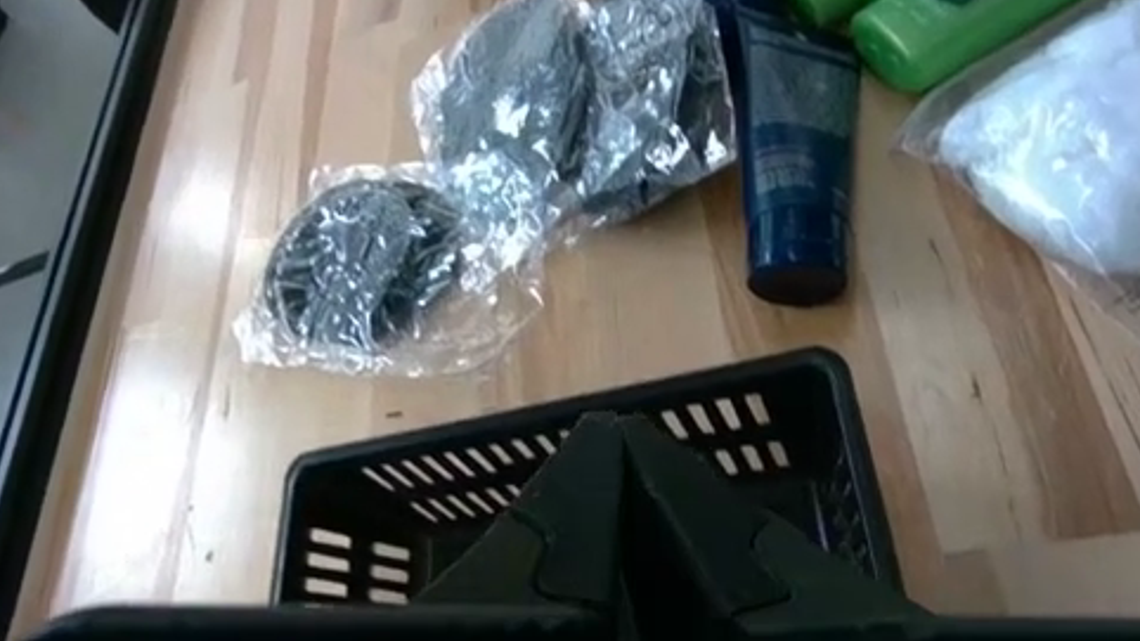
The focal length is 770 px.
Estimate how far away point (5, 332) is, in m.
2.136
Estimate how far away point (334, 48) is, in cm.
40.5
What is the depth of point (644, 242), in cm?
26.5
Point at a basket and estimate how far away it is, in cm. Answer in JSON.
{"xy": [396, 500], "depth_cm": 23.6}
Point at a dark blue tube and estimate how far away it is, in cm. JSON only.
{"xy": [802, 74], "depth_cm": 24.2}
